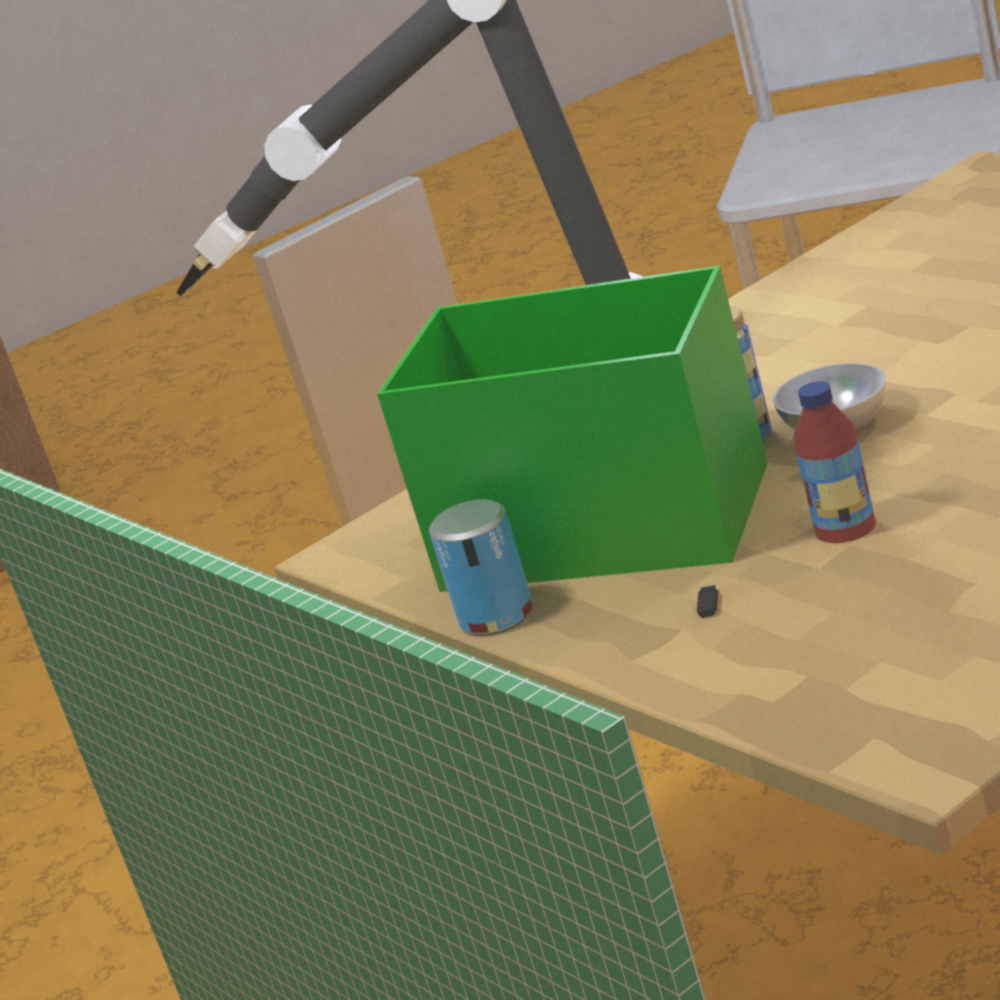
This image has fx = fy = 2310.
(1) What's the depth to the bottle at [831, 468] (m)?
Solution: 2.12 m
(2) am i right that the plug at [707, 601] is further from camera than the point at [436, 209]
Reply YES or NO.
Solution: NO
(3) I'd like the distance from the camera to the can at [481, 567]. Report lengths in m.
Solution: 2.14 m
(4) What distance separates the point at [524, 152] from the camera (m)?
Solution: 5.67 m
(5) Now determine: the point at [777, 409] or the point at [713, 183], which is farther from the camera?
Solution: the point at [713, 183]
(6) how far between the plug at [707, 601] and the bottle at [831, 468]
Report lengths in m.
Solution: 0.17 m
